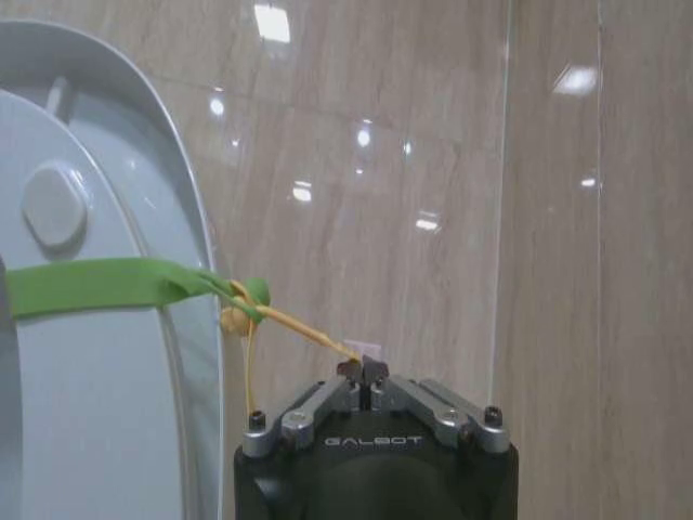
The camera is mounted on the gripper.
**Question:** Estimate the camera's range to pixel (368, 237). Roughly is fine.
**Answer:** Roughly 70cm from the viewpoint.

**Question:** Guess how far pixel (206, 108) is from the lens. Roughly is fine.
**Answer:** 75cm from the camera.

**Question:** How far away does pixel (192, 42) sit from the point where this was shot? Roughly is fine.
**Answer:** Approximately 77cm.

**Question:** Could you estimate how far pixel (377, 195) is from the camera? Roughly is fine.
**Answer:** Close to 72cm.

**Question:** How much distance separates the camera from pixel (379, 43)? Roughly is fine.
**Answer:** That's 78cm.

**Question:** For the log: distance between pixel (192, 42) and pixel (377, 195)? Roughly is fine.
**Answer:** That's roughly 49cm.

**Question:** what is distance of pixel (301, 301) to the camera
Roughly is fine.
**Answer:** I'd estimate 67cm.

